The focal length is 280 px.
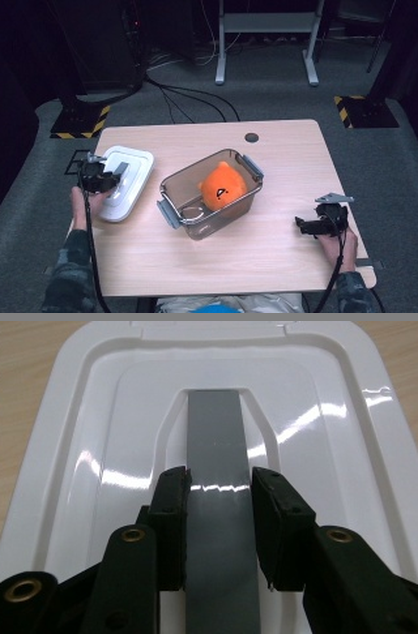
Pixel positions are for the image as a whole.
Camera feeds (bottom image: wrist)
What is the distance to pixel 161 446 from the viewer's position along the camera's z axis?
0.192m

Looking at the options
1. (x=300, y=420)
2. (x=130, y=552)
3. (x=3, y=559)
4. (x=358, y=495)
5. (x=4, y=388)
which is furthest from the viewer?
(x=4, y=388)

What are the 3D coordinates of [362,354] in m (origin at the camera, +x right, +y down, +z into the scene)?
(0.116, -0.094, 0.219)

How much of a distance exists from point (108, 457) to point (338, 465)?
0.498ft

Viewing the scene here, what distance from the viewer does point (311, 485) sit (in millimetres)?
178

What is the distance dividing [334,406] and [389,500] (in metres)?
0.076

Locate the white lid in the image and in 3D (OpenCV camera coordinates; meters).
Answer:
[115, 452], at (-0.064, -0.017, 0.190)

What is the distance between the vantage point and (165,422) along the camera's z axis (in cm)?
19.9

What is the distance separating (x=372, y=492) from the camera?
0.178 meters

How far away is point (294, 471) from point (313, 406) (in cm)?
5.8

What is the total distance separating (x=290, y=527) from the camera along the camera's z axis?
0.074m

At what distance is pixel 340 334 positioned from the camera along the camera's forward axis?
0.227 m

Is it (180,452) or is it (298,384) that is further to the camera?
(298,384)

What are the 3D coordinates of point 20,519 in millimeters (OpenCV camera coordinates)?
(-109, 25, 157)

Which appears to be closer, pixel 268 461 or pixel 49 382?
pixel 268 461

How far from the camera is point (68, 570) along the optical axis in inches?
6.02

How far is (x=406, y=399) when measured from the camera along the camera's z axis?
0.728 feet

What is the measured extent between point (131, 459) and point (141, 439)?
1.8 cm
